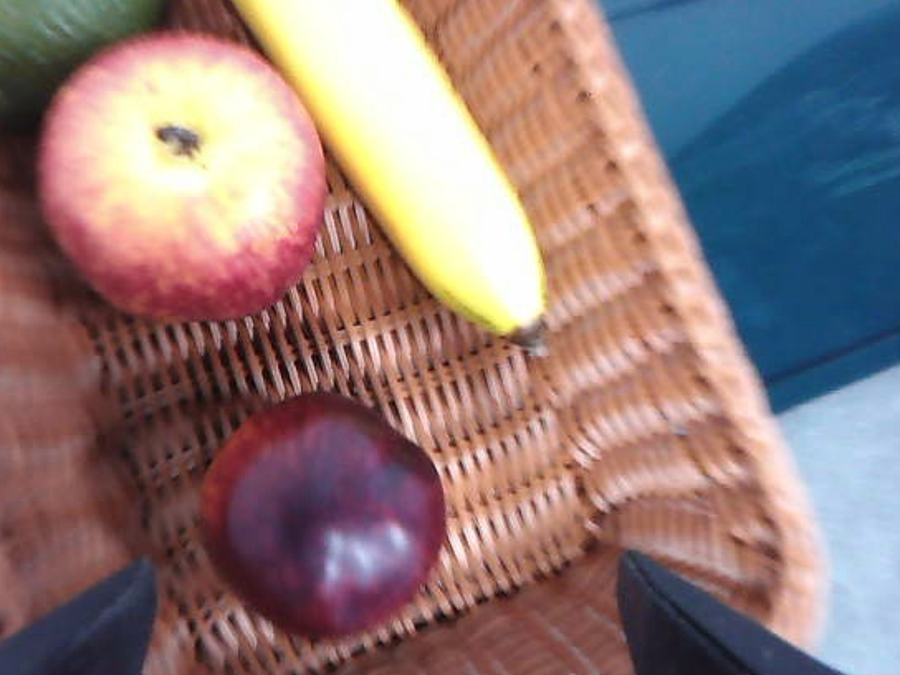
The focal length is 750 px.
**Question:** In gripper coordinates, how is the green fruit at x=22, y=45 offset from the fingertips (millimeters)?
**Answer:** left: 95 mm, then up: 88 mm, then forward: 108 mm

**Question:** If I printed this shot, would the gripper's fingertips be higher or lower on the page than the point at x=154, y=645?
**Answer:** higher

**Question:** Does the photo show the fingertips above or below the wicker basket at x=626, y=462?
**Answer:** below

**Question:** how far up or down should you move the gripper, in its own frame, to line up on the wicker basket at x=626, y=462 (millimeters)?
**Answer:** down: 27 mm

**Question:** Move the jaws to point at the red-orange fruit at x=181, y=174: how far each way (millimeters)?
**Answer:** left: 48 mm, then up: 58 mm

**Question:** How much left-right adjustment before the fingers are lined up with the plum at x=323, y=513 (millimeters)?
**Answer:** left: 16 mm

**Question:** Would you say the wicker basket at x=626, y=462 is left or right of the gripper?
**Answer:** right

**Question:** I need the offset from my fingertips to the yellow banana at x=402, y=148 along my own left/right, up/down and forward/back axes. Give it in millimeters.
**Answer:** right: 3 mm, then up: 63 mm, then forward: 115 mm

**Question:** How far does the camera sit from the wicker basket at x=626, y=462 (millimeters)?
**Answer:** 227 mm

